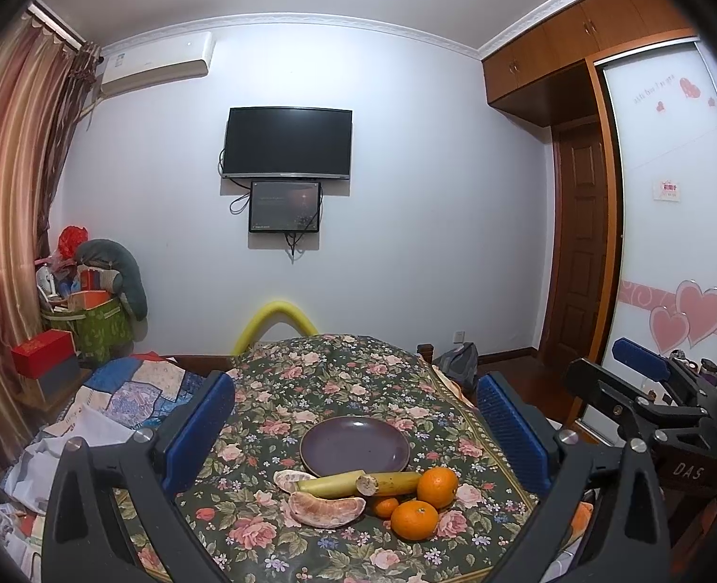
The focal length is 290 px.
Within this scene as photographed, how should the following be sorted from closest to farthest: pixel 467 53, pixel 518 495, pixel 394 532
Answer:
1. pixel 394 532
2. pixel 518 495
3. pixel 467 53

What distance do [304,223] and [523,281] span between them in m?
1.76

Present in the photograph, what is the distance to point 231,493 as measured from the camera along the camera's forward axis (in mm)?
318

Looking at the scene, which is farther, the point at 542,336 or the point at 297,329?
the point at 542,336

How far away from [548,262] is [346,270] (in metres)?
1.72

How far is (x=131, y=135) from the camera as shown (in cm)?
124.2

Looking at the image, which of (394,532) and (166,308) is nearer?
(394,532)

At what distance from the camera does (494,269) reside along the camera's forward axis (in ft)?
6.58

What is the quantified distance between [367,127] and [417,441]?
1.71 meters

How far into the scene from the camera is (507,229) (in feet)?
6.46

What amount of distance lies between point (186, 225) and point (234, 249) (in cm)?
33.9

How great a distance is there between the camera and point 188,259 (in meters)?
1.50

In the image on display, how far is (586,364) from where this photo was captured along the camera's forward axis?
0.351 feet

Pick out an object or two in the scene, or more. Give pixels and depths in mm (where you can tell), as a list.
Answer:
- TV [288,143]: 1460 mm
- floral-covered table [336,378]: 769 mm
- small tangerine [385,506]: 319 mm
- peeled pomelo segment [325,509]: 306 mm
- wardrobe [663,221]
- curtain [10,221]

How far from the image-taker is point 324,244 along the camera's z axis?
168.4 cm

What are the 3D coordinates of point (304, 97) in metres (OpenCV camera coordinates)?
(-0.325, -1.183, 1.478)

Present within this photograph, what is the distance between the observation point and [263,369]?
819 millimetres

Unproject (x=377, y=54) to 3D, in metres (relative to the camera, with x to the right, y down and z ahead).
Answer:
(0.133, -1.618, 1.501)
